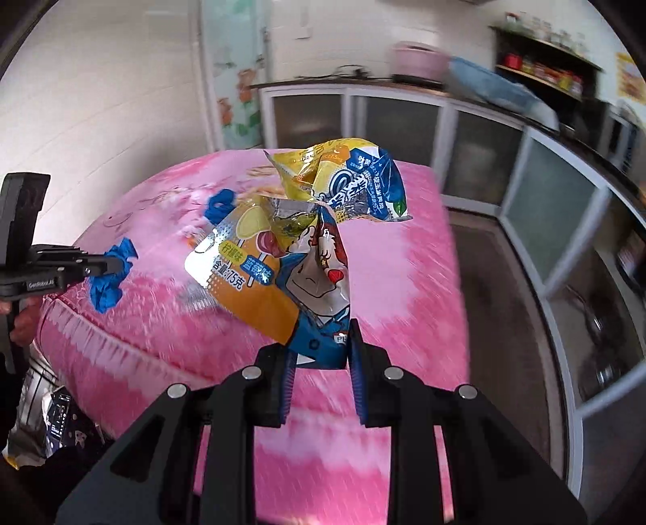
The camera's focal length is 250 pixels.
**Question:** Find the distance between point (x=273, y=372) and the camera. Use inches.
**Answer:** 3.3

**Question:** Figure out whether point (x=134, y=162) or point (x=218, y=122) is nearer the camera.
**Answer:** point (x=134, y=162)

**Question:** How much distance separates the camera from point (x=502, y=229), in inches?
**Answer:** 45.4

